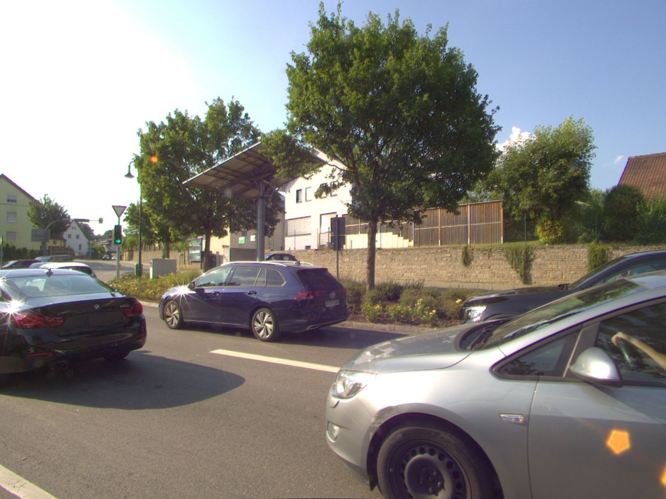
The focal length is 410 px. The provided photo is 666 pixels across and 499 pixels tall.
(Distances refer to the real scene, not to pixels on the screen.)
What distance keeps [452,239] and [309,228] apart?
1802cm

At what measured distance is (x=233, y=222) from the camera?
18.1 m

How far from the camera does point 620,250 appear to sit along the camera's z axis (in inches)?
727

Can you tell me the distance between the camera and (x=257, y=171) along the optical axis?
14.7 meters

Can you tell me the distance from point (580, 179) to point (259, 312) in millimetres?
20449

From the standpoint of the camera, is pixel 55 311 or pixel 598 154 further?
pixel 598 154

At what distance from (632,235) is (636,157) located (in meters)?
24.7

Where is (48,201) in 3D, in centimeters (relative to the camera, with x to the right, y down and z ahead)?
(-3751, -614, 5282)

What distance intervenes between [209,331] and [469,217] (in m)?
21.0

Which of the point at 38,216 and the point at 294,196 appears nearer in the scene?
the point at 294,196

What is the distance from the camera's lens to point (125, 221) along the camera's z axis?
28.2m

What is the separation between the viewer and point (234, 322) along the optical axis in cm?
792

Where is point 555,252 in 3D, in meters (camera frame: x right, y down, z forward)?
(10.83, 0.13, 20.33)

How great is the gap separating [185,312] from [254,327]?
2000 mm

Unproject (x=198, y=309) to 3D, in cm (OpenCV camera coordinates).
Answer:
(-282, 120, 846)

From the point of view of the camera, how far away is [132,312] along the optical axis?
5576mm

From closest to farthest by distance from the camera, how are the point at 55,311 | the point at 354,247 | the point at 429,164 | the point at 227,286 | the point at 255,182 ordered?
the point at 55,311, the point at 227,286, the point at 429,164, the point at 255,182, the point at 354,247

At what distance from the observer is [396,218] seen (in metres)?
13.0

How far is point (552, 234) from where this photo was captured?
2177 cm

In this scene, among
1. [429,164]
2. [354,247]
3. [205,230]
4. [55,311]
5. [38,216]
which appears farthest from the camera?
[38,216]

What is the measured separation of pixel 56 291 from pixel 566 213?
24.0 metres

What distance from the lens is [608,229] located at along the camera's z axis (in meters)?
20.0

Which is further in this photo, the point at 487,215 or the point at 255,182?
the point at 487,215
